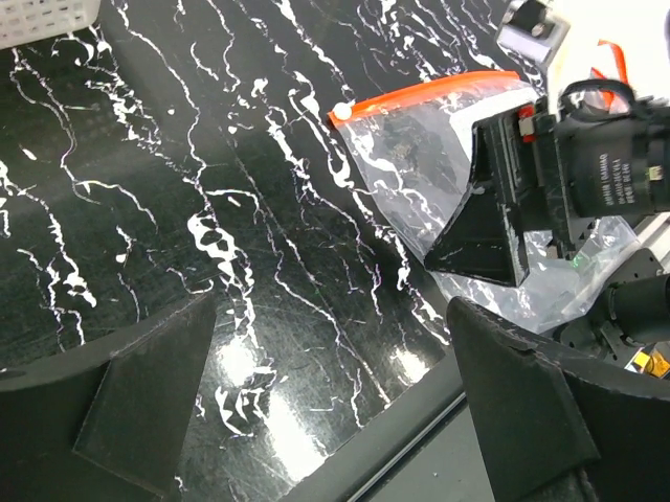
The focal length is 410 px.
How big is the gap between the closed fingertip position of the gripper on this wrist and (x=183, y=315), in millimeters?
53

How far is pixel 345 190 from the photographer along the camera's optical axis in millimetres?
360

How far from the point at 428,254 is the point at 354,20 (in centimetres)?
28.1

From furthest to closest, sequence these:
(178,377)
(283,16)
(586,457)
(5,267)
(283,16), (5,267), (178,377), (586,457)

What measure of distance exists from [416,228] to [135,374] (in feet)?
1.026

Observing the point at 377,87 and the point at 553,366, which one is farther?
the point at 377,87

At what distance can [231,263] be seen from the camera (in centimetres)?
30.6

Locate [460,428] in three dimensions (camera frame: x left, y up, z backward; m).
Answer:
(-0.100, -0.141, -0.329)

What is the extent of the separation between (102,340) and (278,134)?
286mm

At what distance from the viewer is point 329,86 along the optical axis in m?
0.388

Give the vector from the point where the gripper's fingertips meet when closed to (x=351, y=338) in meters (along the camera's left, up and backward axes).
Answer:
(-0.013, -0.047, -0.173)

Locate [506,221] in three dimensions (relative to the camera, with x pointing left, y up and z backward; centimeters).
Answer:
(-9.8, 2.0, -23.6)

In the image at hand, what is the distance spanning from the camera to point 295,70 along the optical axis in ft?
1.248

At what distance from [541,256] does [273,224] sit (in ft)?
0.920

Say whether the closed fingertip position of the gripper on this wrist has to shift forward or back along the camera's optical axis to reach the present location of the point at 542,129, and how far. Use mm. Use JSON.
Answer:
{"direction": "forward", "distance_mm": 75}

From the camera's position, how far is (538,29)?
0.230m

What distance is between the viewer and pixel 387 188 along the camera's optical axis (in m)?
0.377

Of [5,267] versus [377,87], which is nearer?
[5,267]

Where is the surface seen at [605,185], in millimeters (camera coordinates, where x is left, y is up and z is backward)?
(-148, 38, -223)

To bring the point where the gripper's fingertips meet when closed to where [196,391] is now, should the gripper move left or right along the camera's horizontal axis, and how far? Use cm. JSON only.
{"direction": "left", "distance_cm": 4.4}

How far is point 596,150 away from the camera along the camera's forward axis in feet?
0.731

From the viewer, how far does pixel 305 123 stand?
367mm

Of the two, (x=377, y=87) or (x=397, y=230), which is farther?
(x=377, y=87)

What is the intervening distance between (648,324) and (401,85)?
1.105 feet

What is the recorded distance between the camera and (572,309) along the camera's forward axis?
408mm

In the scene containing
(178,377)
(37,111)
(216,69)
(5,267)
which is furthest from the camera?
(216,69)

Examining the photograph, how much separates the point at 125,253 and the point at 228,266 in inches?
2.79
